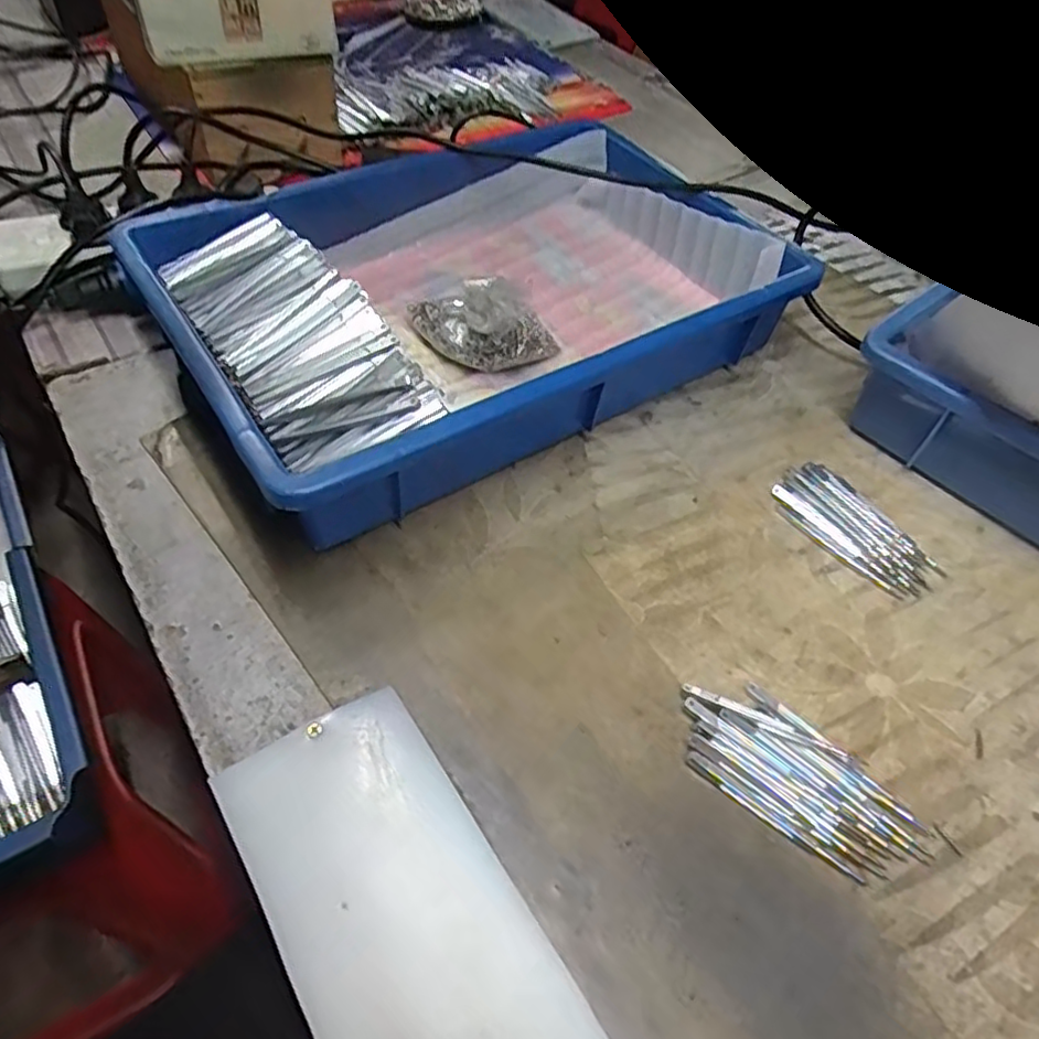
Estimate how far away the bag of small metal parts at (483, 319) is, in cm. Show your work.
Edges: (411, 327), (546, 327)
Physical size ≈ 9.8 cm
Size in pixels = 546 - 411 = 135 px
Focal length ≈ 700 px
Depth = focal length · physical size / size in pixels = 700 · 9.8 / 135 = 50.8 cm
